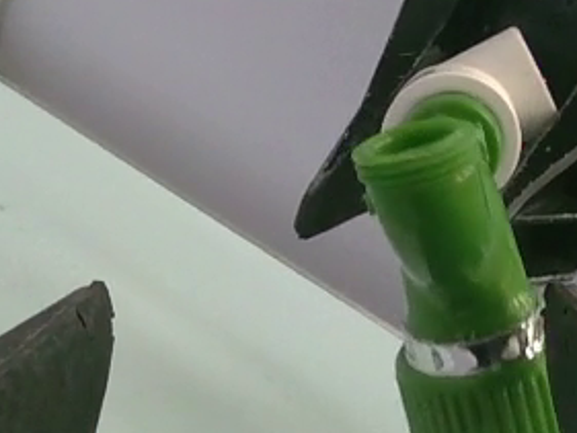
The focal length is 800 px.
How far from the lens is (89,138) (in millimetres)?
903

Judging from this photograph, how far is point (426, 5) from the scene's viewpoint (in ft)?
0.850

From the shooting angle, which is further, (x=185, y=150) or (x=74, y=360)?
(x=185, y=150)

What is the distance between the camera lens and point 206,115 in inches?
36.15

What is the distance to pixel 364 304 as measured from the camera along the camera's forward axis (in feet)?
3.026

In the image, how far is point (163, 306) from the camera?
0.740 meters

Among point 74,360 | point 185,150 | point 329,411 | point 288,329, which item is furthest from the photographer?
point 185,150

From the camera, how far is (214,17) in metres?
0.870

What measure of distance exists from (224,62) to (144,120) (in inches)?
5.14

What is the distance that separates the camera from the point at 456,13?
0.258m

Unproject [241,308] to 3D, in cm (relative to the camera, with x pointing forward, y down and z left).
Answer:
(78.3, 8.9, 4.5)

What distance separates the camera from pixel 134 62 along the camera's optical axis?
3.044 feet

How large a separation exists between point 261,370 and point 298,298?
12.6cm

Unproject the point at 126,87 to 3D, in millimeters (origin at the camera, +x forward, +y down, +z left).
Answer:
(943, -151, 188)

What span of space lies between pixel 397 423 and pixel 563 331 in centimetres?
63.7

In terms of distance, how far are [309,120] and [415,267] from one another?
0.721 m

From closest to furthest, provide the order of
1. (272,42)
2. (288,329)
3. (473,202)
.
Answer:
(473,202)
(288,329)
(272,42)

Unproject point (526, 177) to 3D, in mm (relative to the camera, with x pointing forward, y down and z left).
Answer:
(225, -11, -68)

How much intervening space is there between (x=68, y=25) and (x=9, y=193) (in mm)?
261

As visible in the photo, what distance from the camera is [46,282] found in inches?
27.60

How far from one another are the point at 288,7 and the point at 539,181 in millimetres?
648

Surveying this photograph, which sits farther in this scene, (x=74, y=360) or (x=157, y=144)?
(x=157, y=144)

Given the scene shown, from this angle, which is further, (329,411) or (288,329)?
(288,329)
